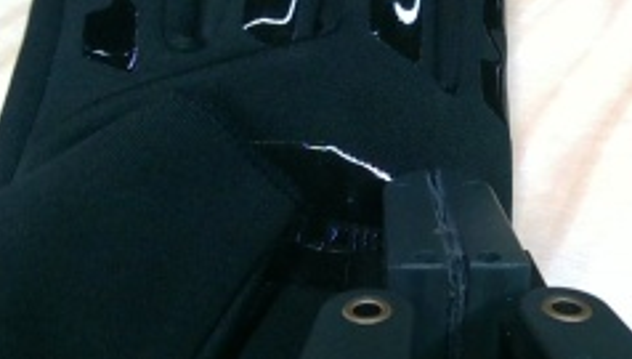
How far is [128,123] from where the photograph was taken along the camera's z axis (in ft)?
0.357

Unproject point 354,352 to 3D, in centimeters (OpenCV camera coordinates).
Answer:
(0.5, 2.0, 6.7)

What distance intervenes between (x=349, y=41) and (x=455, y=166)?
3.4 centimetres

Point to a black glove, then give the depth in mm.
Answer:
(158, 176), 105 mm

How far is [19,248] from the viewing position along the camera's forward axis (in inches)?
3.87

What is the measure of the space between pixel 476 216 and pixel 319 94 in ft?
0.130

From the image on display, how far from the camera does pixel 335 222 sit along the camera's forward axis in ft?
0.335

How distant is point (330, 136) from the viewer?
108 millimetres

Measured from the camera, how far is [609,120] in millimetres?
124

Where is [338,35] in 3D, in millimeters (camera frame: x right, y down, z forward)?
(5, -29, 120)

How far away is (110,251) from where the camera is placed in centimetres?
10.1

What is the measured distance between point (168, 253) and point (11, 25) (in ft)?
0.225

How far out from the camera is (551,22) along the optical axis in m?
0.135

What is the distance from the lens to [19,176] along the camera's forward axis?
10.6cm

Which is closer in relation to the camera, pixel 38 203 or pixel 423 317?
pixel 423 317

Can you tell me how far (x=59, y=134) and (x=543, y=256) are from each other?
9.4 centimetres

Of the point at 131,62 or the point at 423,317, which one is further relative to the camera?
the point at 131,62

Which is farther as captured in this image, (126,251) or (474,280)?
(126,251)
